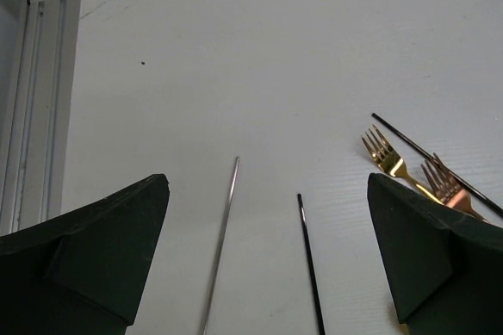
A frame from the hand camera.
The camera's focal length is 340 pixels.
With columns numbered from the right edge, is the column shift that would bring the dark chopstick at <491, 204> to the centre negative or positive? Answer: positive
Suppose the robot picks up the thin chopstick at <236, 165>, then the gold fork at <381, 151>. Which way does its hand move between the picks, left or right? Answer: right
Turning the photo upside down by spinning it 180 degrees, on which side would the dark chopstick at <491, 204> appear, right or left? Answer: left
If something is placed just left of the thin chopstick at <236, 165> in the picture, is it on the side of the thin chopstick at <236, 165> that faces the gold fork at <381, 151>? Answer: no
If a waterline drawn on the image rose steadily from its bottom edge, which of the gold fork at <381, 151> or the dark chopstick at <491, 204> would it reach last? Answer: the gold fork
